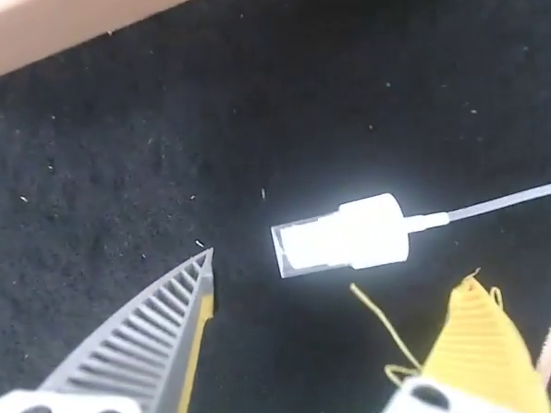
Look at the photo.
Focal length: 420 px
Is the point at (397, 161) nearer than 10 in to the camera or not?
Yes.
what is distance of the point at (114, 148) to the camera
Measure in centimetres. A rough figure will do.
14 cm.
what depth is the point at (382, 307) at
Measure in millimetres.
166 mm.
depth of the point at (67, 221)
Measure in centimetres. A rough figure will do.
15 cm.
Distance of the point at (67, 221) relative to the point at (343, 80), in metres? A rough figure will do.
0.11 m.
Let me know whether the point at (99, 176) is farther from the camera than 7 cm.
Yes.
